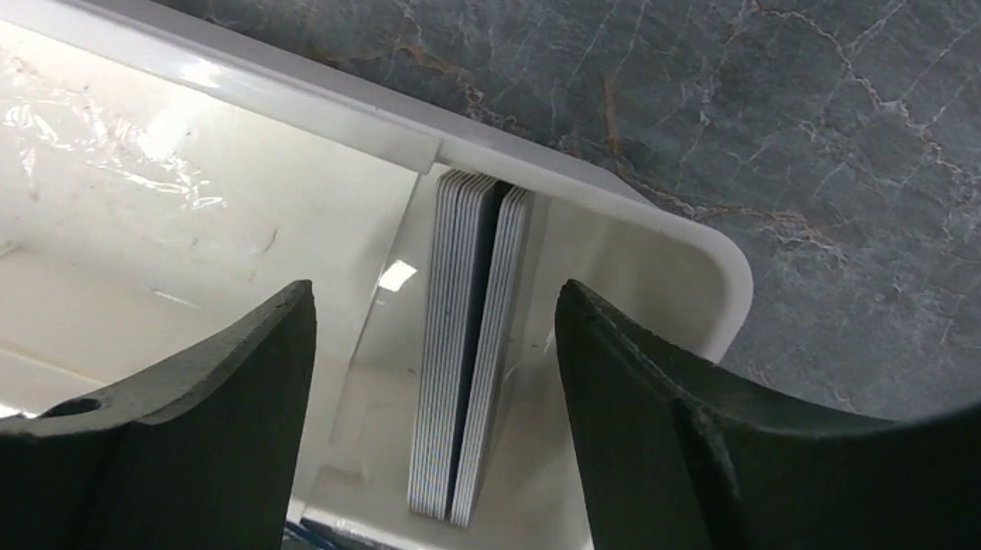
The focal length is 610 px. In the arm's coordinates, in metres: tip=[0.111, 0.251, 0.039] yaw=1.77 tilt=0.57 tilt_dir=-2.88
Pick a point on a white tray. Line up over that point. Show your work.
White tray: at (117, 168)
Where the gripper would land: (435, 291)
Error right in the picture ≈ -0.093 m
Error up in the picture ≈ 0.023 m
Picture right, in the arm's axes = (cos(yaw), sin(yaw)) = (cos(1.77), sin(1.77)) = (-0.198, 0.980)
Picture up, in the arm's axes = (-sin(yaw), cos(yaw)) = (-0.980, -0.198)
Move = error right × picture right + error up × picture up = -0.093 × (-0.198, 0.980) + 0.023 × (-0.980, -0.198) = (-0.004, -0.096) m
Target = tip + move = (0.111, 0.251) + (-0.004, -0.096) = (0.107, 0.155) m
Distance to move = √((-0.004)² + (-0.096)²) = 0.096 m
Already lined up (within 0.02 m)? 0.096 ≥ 0.02, so no
